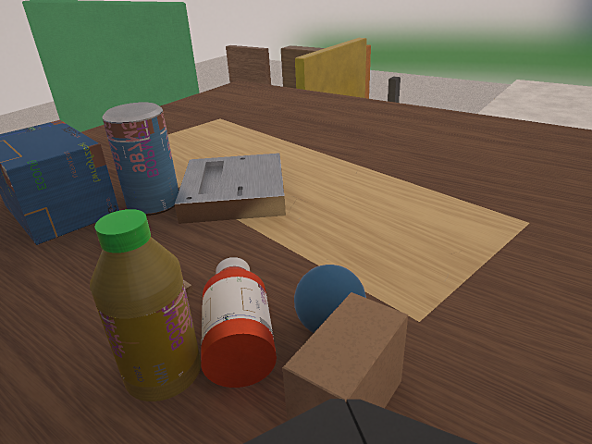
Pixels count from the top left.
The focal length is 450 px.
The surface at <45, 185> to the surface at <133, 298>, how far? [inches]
~11 inches
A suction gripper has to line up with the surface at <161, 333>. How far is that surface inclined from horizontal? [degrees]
~90 deg
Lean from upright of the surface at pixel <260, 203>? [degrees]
~0 deg
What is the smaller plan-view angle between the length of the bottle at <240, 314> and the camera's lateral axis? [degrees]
~81 deg
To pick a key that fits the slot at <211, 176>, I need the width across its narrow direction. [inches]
~1 inch
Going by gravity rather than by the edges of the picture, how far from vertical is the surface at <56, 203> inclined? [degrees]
~0 deg
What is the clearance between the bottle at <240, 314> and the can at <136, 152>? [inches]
~7 inches
